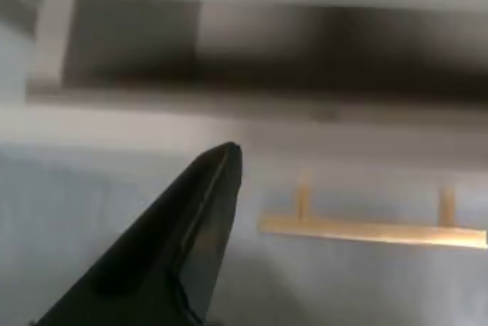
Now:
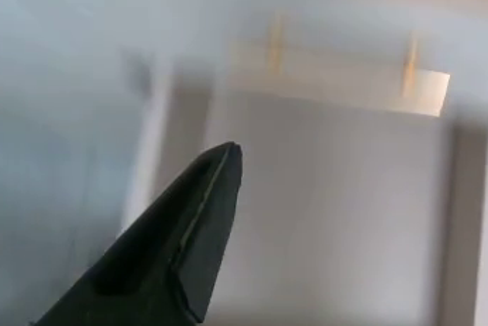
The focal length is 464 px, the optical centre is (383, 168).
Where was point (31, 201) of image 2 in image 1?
[46, 222]
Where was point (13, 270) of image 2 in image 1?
[30, 304]
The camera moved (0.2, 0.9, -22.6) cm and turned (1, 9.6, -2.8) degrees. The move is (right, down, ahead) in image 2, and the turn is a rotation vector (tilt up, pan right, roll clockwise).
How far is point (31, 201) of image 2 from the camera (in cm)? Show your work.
In image 1: (46, 222)
Lens distortion: small
With the camera's turn undone = (46, 222) rotated by (-1, -9.6, 2.8) degrees = (-95, 218)
Shift in x = -95 - 31 = -126 px
Pixels from centre = -95 - 383 = -478 px
Depth = (focal length * move right - pixels from centre * move ahead) / shift = (464 * 0.2 - (-478) * (-22.6)) / (-126) = (92.8 - 10802.8) / (-126) = -10710 / (-126) = 85.0 cm
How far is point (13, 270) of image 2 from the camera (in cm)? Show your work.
In image 1: (30, 304)
Lens distortion: small
With the camera's turn undone = (30, 304) rotated by (-1, -9.6, 2.8) degrees = (-123, 314)
Shift in x = -123 - 13 = -136 px
Pixels from centre = -123 - 383 = -506 px
Depth = (focal length * move right - pixels from centre * move ahead) / shift = (464 * 0.2 - (-506) * (-22.6)) / (-136) = (92.8 - 11435.6) / (-136) = -11342.8 / (-136) = 83.4 cm
